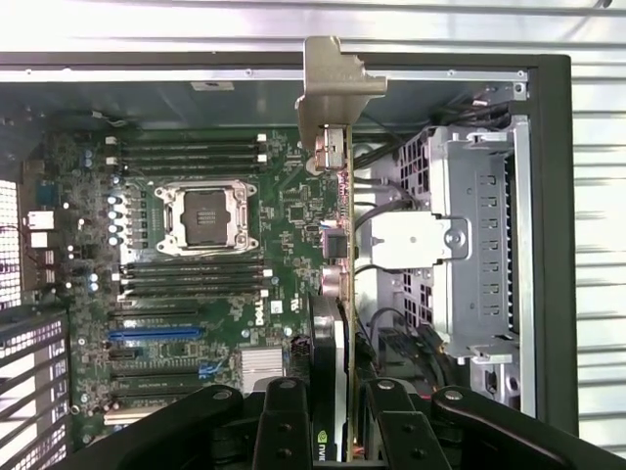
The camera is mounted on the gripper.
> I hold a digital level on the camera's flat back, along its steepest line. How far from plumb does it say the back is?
85 degrees
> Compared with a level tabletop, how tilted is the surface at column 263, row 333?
2 degrees
